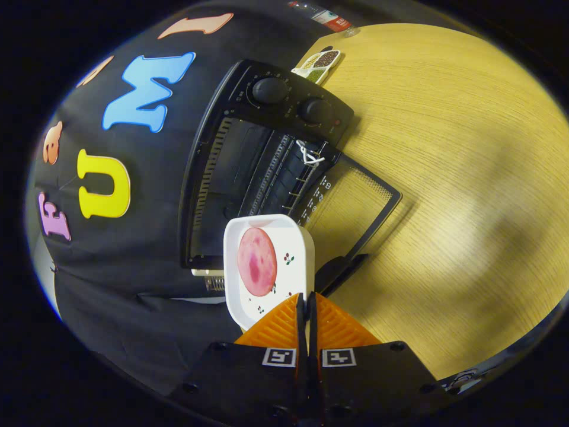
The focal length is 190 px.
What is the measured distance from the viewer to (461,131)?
0.13 m

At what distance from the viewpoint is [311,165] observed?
25.7 centimetres

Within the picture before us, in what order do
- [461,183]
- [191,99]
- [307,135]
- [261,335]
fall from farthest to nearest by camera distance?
1. [191,99]
2. [307,135]
3. [461,183]
4. [261,335]

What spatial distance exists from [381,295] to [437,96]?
0.32 meters

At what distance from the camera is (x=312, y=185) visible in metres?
0.28

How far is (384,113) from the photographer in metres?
0.21

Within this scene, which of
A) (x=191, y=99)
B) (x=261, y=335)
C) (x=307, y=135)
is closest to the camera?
(x=261, y=335)

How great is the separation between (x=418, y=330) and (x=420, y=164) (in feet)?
0.78

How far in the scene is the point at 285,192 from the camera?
0.30 m

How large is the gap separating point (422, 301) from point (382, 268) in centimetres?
7.4

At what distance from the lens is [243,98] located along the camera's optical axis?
0.16m

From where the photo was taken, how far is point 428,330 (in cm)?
13.3

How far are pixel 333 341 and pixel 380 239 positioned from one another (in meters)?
0.17

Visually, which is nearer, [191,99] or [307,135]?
[307,135]

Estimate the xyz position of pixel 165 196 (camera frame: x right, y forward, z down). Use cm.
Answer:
(-51.7, 69.7, -8.3)

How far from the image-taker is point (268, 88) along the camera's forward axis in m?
0.16

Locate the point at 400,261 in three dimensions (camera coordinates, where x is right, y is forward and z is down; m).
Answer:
(0.134, 0.188, 0.065)

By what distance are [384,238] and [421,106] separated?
21.7cm

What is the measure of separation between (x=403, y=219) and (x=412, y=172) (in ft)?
0.22

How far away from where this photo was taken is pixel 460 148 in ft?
0.43

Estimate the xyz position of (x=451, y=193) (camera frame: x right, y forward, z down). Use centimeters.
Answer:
(17.6, 14.5, -2.7)

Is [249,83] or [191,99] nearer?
[249,83]

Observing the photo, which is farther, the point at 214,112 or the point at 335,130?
the point at 335,130
